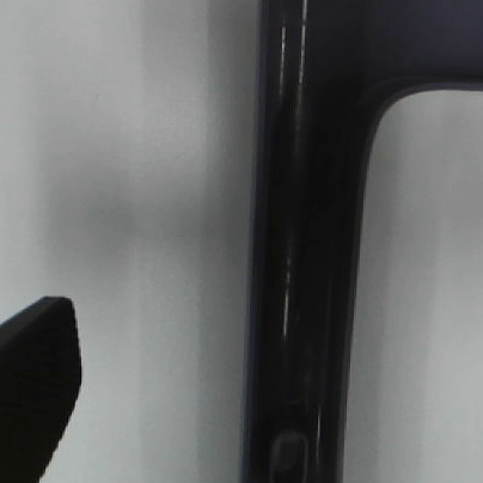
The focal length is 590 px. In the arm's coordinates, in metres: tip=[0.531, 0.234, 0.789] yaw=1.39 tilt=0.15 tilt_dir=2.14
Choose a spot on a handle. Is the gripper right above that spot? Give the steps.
Handle: pixel (305, 222)
Where the gripper would land: (270, 231)
Gap right in the image ≈ 0.012 m
Gap up in the image ≈ 0.003 m
Image right, in the arm's axes = (cos(yaw), sin(yaw)) = (cos(1.39), sin(1.39)) = (0.180, 0.984)
Image up, in the arm's axes = (-sin(yaw), cos(yaw)) = (-0.984, 0.180)
Move = gap right × image right + gap up × image up = 0.012 × (0.180, 0.984) + 0.003 × (-0.984, 0.180) = (-0.001, 0.012) m
Target = tip + move = (0.531, 0.234) + (-0.001, 0.012) = (0.530, 0.246) m
Distance to move = √((-0.001)² + 0.012²) = 0.012 m
Lined up (within 0.02 m)? 0.012 < 0.02, so yes
